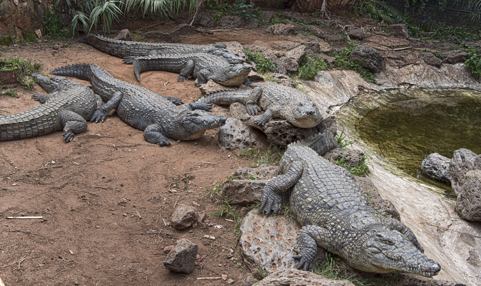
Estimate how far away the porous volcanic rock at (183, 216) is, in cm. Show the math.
Opposite edges: (171, 216), (199, 216)
Real size ≈ 29.6 cm
Apparent size = 199 − 171 = 28 px
Focal length ≈ 350 px
Depth = focal length × real size ÷ apparent size = 350 × 29.6 ÷ 28 = 370.0 cm
